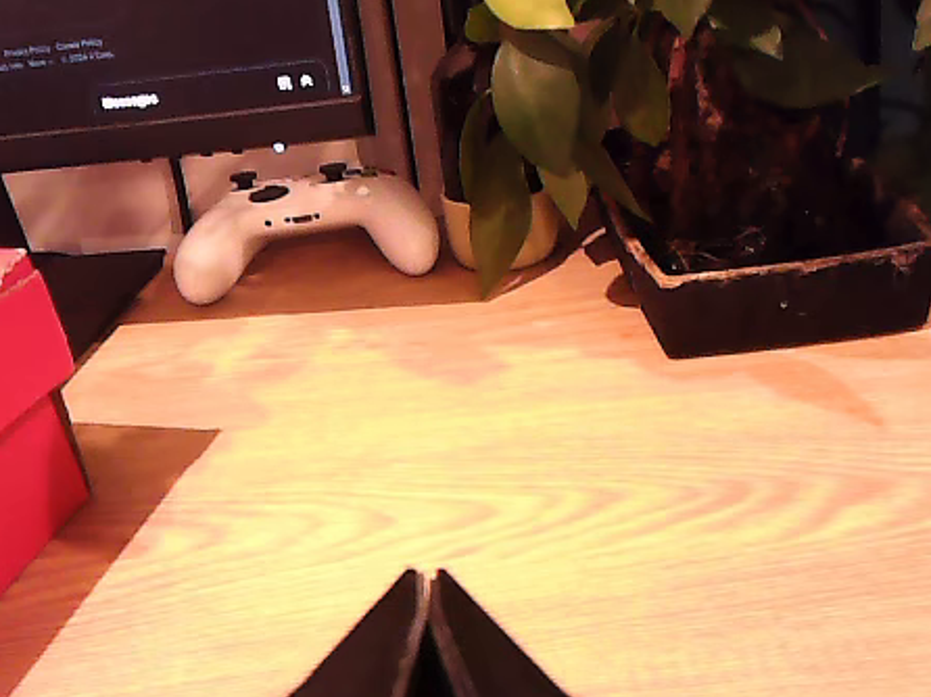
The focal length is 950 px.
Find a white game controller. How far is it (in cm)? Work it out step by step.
Location: (341, 199)
Edge pixels: (178, 244), (428, 209)
Apparent size = √((428 - 178)² + (244 - 209)²) = 252 px
Real size ≈ 15.1 cm
Depth = focal length × real size / apparent size = 950 × 15.1 / 252 = 56.9 cm
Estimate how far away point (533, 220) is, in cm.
52.6
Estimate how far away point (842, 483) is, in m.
0.350
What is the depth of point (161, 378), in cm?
49.6
